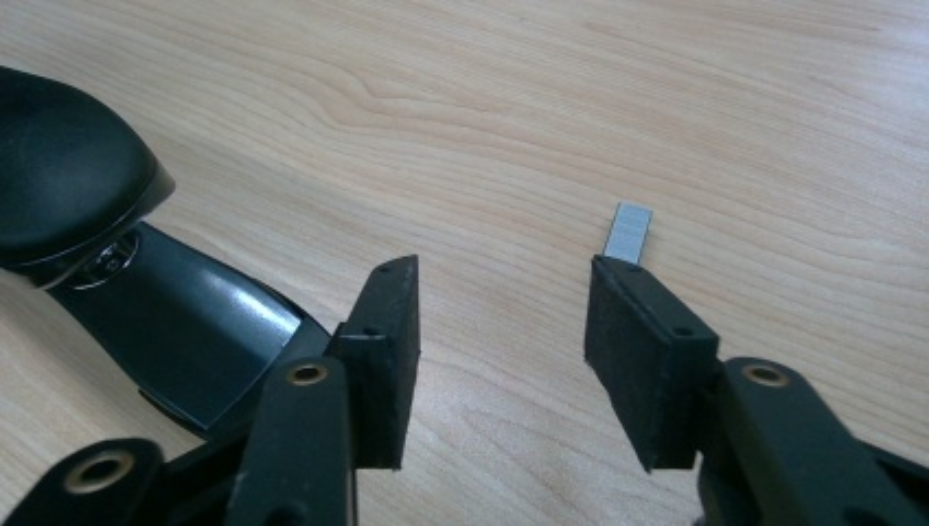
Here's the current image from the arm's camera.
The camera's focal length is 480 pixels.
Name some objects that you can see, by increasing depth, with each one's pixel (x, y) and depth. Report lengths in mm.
- black barcode scanner: [198, 336]; 154 mm
- small grey metal strip: [627, 237]; 172 mm

